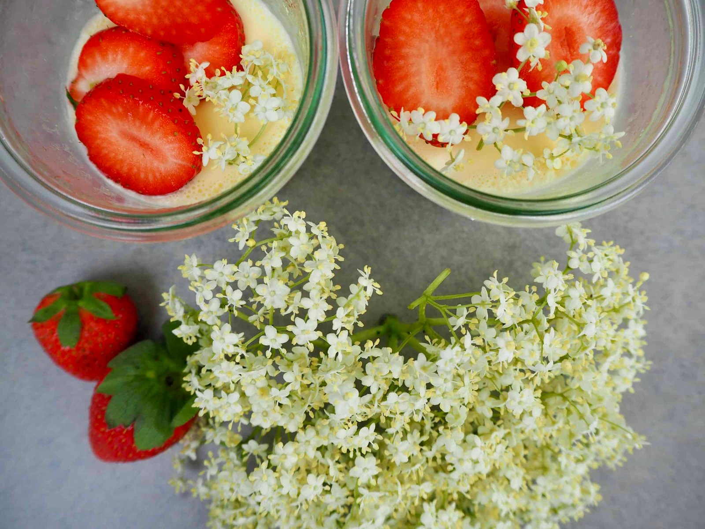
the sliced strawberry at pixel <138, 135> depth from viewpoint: 161 millimeters.
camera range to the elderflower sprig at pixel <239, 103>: 151 millimeters.
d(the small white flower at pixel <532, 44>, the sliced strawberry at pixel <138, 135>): 90 millimeters.
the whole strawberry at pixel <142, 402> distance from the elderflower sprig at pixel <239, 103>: 85 millimeters.
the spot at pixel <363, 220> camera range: 200 millimeters.
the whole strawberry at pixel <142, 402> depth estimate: 183 millimeters.
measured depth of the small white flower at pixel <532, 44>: 137 millimeters.
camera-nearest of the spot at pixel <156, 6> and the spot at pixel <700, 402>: The spot at pixel <156, 6>.
